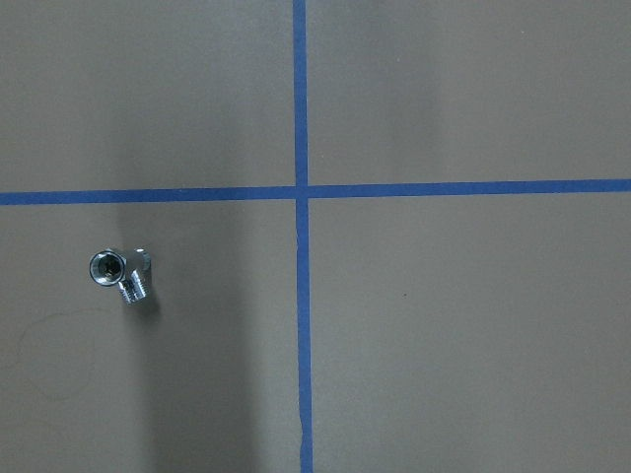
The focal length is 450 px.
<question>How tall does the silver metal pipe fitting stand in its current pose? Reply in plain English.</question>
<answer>Its top is 5.8 cm up.</answer>
